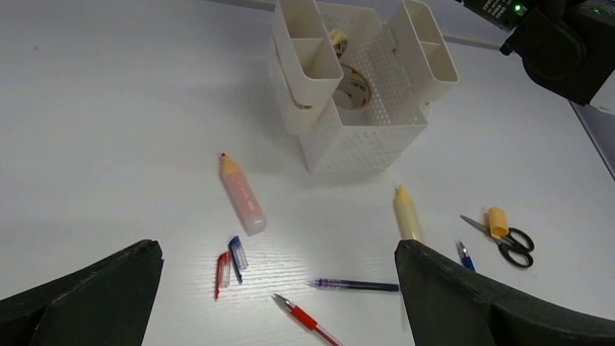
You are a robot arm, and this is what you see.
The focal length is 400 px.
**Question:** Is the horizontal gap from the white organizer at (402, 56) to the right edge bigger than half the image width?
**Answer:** no

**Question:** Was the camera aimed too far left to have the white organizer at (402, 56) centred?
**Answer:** yes

